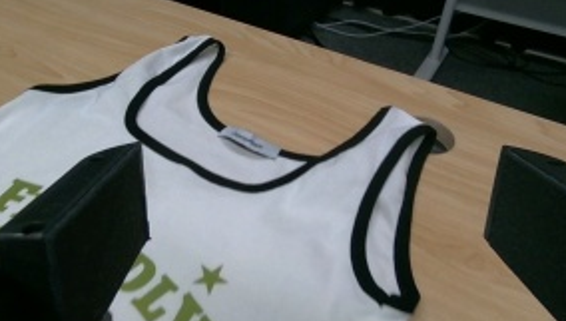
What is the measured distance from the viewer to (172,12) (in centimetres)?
51.4

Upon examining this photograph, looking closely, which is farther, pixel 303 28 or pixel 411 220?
pixel 303 28

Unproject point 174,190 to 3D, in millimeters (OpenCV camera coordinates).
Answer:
(-75, 20, 298)

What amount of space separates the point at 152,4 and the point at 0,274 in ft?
1.732

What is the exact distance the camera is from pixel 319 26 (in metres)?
2.073

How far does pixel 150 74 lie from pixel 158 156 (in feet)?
0.344

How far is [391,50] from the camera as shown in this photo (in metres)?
1.922

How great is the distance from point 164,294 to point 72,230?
7.47 inches

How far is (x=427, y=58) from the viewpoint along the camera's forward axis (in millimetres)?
1801

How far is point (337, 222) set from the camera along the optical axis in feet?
0.935

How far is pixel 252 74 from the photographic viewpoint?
16.52 inches

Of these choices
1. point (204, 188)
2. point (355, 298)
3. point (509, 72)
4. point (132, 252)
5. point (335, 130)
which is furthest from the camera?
point (509, 72)

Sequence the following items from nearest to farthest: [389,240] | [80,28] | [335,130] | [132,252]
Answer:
[132,252], [389,240], [335,130], [80,28]

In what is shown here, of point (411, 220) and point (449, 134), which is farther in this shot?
point (449, 134)

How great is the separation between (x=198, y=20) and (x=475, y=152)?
33.7 cm

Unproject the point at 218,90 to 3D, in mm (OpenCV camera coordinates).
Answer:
(-60, -65, 397)

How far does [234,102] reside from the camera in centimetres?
38.4

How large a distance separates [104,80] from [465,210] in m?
0.323

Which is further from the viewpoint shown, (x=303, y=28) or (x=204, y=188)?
(x=303, y=28)

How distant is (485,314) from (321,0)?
6.409 ft

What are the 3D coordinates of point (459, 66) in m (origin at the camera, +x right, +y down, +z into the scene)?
(0.753, -0.401, 1.835)

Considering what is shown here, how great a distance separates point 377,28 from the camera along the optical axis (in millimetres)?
2082

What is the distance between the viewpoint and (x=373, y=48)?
1.925m
